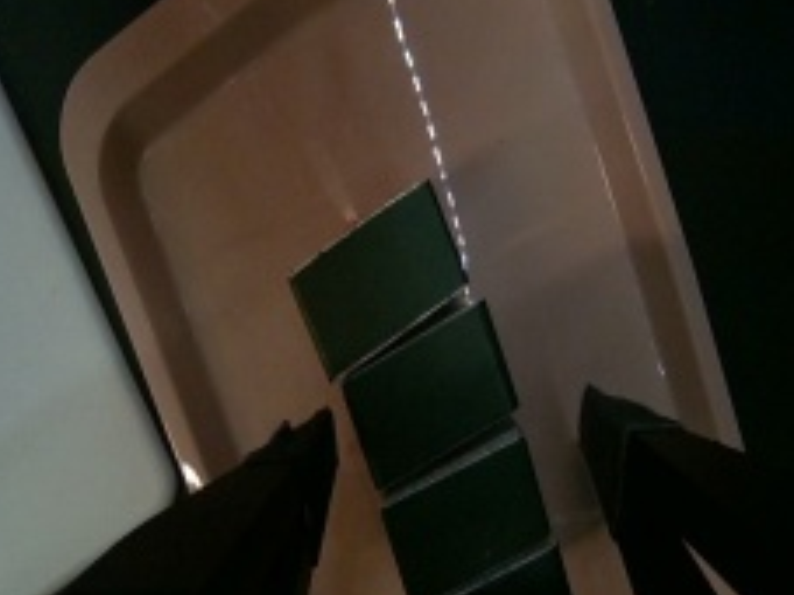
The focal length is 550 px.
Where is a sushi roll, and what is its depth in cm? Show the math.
Location: (438, 390)
Endpoints: (362, 437), (502, 357)
Apparent size = √((502 − 362)² + (437 − 357)²) = 161 px
Physical size ≈ 3.5 cm
Distance from the camera = focal length × physical size ÷ apparent size = 550 × 3.5 ÷ 161 = 12.0 cm
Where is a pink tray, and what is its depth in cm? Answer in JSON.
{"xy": [194, 127], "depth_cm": 16.1}
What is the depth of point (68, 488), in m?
0.16
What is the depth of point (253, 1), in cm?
15.3
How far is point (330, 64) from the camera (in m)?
0.16
